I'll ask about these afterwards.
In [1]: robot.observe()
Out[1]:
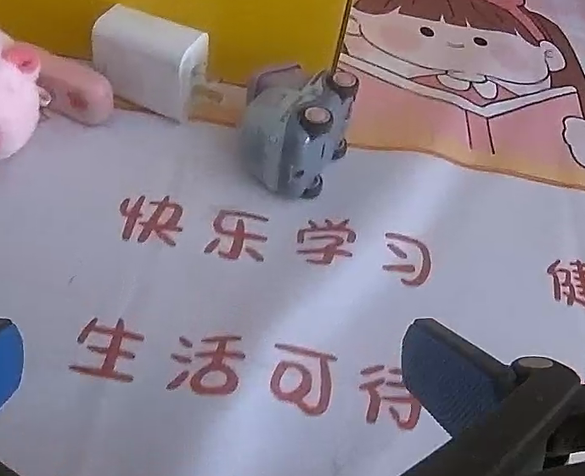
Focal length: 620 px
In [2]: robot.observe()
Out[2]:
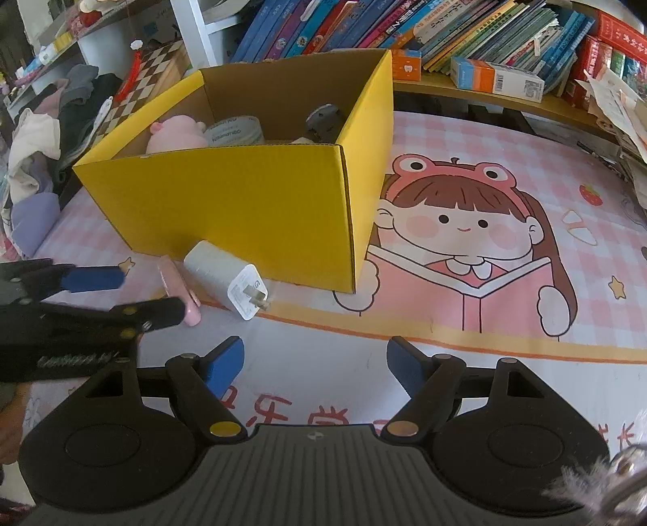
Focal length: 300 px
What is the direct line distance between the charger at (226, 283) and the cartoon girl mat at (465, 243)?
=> Estimated: 7.4 in.
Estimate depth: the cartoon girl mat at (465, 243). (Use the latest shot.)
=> Close to 8.9 in.
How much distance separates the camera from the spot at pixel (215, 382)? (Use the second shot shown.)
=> 3.8 in, roughly.
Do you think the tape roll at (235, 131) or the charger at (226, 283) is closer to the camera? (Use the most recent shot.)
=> I'd say the charger.
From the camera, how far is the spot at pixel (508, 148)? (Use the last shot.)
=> Roughly 11.9 in.
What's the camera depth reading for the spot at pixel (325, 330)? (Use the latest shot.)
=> About 7.9 in from the camera.
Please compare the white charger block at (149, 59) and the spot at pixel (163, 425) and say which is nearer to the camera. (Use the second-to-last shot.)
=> It's the spot at pixel (163, 425).
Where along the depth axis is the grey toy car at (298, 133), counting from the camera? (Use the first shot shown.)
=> That's 10.0 in.
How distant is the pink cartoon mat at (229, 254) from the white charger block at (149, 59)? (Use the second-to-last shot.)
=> Roughly 3.9 in.
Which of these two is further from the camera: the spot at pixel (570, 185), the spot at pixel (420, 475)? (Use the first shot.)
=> The spot at pixel (570, 185), by depth.
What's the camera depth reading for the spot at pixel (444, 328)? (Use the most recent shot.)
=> Around 7.4 in.
